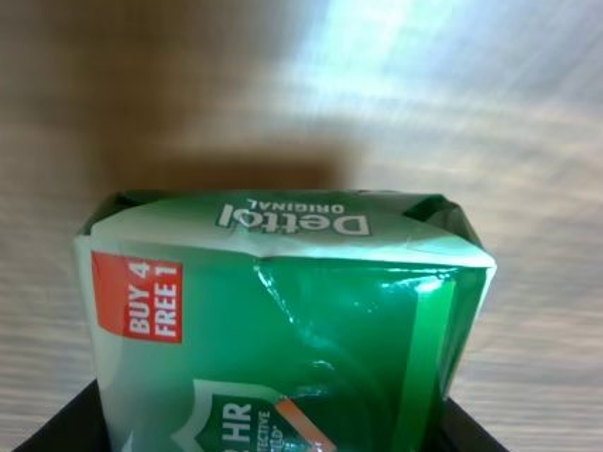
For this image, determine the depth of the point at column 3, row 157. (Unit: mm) roughly 95 mm
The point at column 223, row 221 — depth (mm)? roughly 62 mm
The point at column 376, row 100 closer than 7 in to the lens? yes
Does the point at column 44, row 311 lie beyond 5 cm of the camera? yes
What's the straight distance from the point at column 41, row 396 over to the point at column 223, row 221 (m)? roughly 0.101 m
